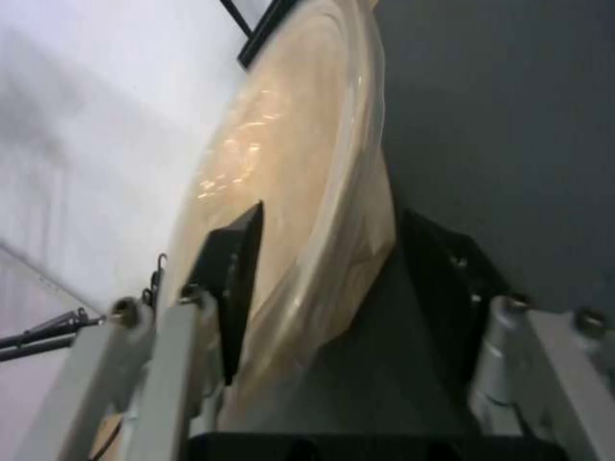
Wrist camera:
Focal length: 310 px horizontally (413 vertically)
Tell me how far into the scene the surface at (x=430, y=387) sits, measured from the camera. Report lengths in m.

0.111 m.

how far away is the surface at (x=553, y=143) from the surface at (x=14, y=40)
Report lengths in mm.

742 mm.

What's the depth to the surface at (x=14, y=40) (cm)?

52.2 cm.

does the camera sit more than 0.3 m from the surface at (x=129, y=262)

Yes.

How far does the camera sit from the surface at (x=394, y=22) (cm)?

30.1 cm.

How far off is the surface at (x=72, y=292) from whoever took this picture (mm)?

648 mm.

